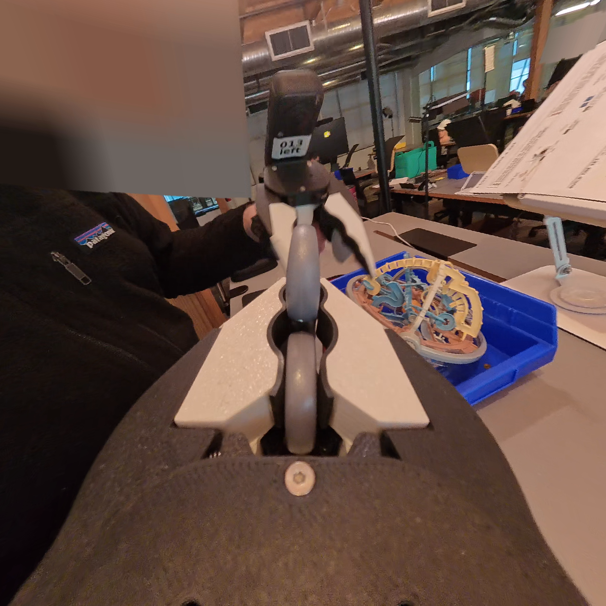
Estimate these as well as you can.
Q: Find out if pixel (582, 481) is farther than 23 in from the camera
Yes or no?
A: No.
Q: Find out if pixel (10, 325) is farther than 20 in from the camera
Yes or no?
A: No.
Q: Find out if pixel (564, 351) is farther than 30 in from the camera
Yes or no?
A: No.
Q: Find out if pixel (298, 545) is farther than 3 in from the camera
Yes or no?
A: No.
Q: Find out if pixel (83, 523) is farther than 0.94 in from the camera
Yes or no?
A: Yes.
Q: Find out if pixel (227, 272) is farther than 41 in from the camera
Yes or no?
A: No.
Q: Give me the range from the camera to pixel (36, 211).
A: 9.6 in.
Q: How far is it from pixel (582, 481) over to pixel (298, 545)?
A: 14.3 in.
